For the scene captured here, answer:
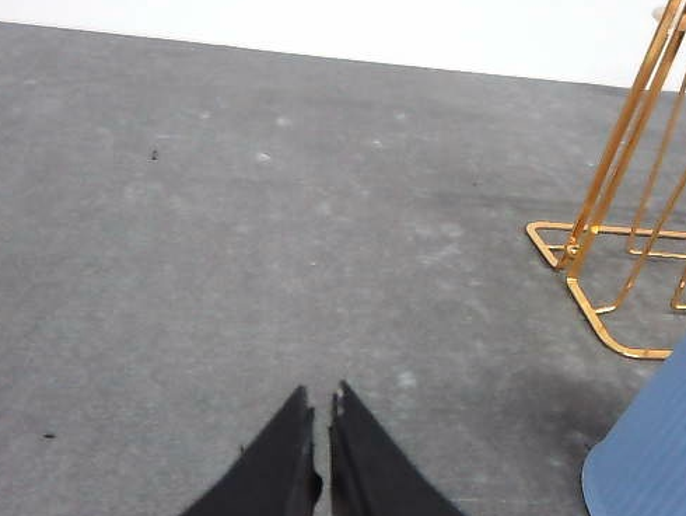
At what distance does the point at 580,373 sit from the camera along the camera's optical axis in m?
0.316

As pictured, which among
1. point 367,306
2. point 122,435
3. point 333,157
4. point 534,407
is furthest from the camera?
point 333,157

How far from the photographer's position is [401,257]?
0.381 metres

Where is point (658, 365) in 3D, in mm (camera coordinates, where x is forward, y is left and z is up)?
(330, -160, -54)

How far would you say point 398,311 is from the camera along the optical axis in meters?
0.336

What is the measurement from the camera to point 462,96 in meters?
0.653

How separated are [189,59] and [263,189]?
0.275 meters

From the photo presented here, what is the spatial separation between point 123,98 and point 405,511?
0.506 meters

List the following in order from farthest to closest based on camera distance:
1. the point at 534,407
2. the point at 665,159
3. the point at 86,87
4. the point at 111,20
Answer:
the point at 111,20, the point at 665,159, the point at 86,87, the point at 534,407

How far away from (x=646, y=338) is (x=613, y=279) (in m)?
0.054

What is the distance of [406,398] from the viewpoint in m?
0.283

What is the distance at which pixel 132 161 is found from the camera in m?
0.431

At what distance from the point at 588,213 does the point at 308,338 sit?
178 millimetres

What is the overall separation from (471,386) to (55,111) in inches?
14.75

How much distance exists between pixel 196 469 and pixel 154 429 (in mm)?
25

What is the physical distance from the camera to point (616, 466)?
0.796 feet

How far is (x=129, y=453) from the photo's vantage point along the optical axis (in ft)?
0.780

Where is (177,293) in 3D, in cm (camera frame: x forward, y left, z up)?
(32.1, 8.4, -1.8)

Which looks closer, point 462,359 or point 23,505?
point 23,505

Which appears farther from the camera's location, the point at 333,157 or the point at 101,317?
the point at 333,157

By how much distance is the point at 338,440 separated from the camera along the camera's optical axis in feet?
0.338

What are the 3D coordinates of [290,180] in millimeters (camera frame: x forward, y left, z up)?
(443, 37, 54)

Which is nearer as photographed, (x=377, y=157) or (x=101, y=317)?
(x=101, y=317)
